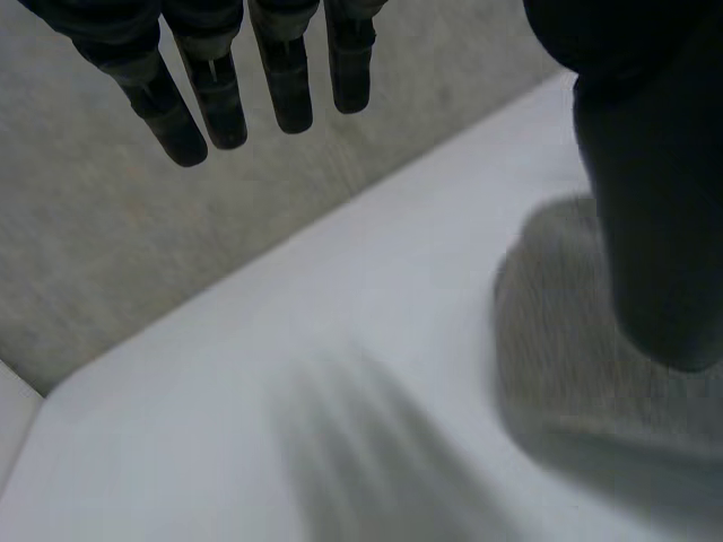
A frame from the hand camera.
the spot at <199, 337> distance from lens: 21.9 inches
the spot at <96, 159>/the spot at <364, 436> farther from lens: The spot at <96, 159>
front-most of the spot at <181, 490>, the spot at <402, 107>: The spot at <181, 490>
lens-to-spot at <155, 375> distance: 20.6 inches
the spot at <17, 339> range from camera: 23.8 inches
